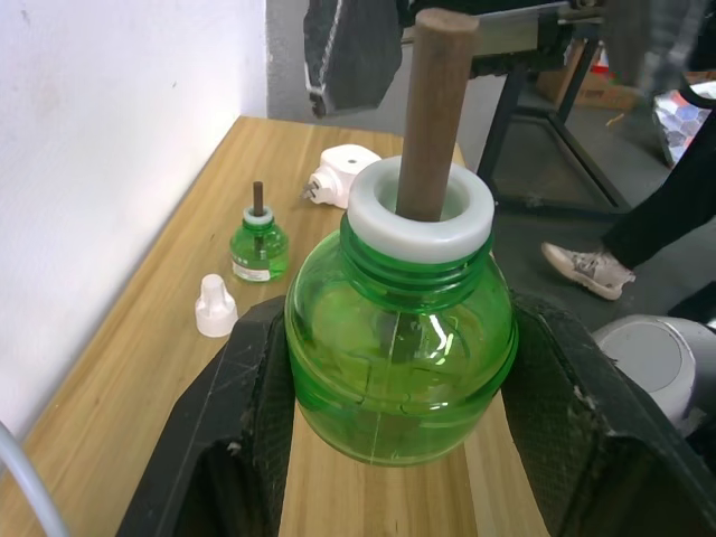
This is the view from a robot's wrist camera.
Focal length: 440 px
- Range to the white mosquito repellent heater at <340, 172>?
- 414 mm
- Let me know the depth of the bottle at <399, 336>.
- 69 mm
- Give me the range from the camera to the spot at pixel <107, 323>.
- 293 mm
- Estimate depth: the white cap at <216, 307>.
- 286 mm
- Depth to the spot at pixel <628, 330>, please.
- 336 mm
